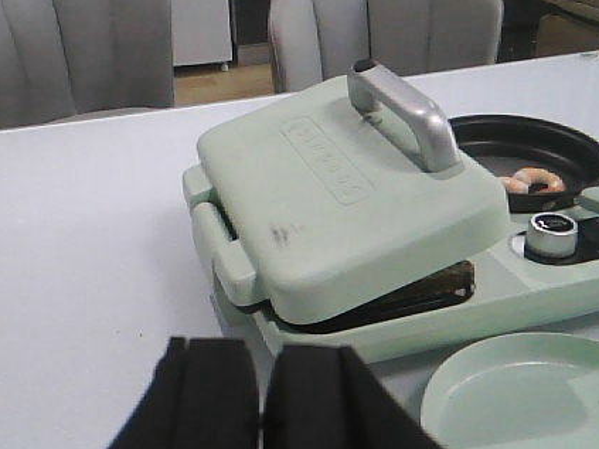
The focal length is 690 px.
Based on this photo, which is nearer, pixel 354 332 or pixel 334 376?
pixel 334 376

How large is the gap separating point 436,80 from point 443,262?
63.6cm

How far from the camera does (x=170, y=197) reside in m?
0.720

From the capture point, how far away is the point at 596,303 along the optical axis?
501 millimetres

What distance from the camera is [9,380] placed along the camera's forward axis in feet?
1.598

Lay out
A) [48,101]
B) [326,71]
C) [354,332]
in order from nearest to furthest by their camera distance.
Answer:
[354,332], [326,71], [48,101]

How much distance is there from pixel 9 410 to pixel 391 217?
286 mm

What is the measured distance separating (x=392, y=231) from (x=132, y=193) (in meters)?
0.384

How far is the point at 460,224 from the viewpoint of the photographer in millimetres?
429

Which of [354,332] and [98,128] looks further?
[98,128]

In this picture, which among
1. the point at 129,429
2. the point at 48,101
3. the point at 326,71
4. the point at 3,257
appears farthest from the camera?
the point at 48,101

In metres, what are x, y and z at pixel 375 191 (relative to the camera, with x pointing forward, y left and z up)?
(0.465, -0.051, 0.022)

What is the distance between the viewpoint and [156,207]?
70.3 cm

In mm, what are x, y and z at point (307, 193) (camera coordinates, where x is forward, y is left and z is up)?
(484, -6, 22)

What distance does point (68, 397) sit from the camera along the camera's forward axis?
47.2 centimetres

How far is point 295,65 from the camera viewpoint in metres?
1.371

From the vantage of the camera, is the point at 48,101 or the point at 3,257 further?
the point at 48,101

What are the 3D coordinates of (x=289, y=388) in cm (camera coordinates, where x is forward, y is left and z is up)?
(10.0, 0.1, -2.4)

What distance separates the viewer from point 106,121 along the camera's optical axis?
909 mm

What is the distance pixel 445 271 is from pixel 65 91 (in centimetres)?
147.6

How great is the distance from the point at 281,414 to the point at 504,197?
1.218ft

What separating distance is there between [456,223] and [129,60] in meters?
1.452

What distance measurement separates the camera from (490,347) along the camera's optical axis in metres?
0.479
